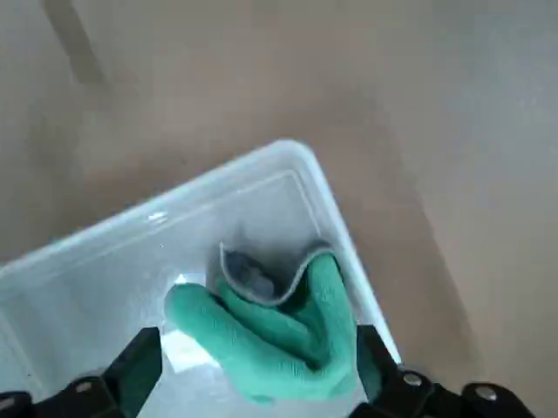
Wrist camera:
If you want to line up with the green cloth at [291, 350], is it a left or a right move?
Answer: right
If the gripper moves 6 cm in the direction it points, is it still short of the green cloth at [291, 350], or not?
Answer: No
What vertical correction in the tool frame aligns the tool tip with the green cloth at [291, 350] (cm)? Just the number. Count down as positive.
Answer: 3.6
